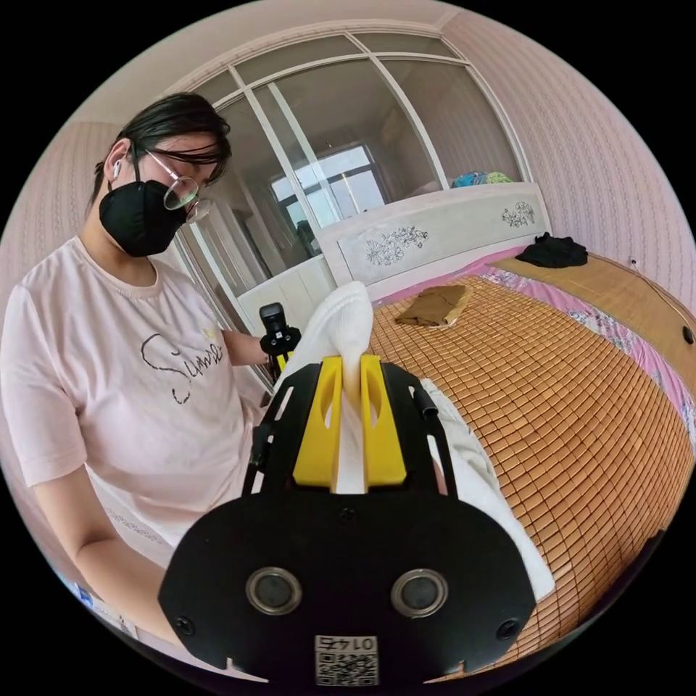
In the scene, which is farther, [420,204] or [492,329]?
[420,204]

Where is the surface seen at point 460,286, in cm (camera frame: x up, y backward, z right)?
(34.3, -89.5, 54.4)

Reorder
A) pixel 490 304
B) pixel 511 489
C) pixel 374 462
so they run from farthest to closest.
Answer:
pixel 490 304
pixel 511 489
pixel 374 462

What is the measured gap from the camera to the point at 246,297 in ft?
4.795

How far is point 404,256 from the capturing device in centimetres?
118.9

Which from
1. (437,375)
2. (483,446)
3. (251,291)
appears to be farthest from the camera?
(251,291)

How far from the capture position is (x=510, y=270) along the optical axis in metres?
0.962

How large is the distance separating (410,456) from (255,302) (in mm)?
1681

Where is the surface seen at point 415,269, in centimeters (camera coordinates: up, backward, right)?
(56.5, -122.6, 42.2)

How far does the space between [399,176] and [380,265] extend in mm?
722

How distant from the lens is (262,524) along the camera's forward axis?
0.131 ft

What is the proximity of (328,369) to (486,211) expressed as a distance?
168.3 cm

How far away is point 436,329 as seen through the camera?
795mm

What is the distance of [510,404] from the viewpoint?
1.366ft

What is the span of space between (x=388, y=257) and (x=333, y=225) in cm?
39.9

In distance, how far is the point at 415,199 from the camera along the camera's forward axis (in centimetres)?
102.4

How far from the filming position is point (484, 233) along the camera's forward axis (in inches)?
43.30

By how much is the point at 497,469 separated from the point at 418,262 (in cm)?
122.9

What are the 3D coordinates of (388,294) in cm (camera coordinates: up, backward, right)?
(40.6, -130.4, 25.0)

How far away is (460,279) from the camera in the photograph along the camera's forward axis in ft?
3.550

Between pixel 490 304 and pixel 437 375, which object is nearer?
pixel 437 375

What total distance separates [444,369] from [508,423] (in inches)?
10.45
